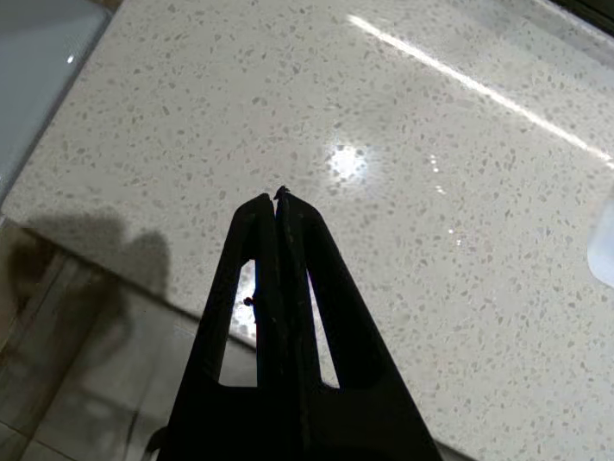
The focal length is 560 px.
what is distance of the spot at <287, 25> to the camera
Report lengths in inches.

13.3 in

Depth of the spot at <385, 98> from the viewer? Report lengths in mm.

346 mm

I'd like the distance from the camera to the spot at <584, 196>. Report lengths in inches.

14.4 in

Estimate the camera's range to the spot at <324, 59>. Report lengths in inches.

13.4 in

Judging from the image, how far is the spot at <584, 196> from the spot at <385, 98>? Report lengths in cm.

13.6 cm

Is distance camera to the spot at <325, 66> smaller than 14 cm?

No

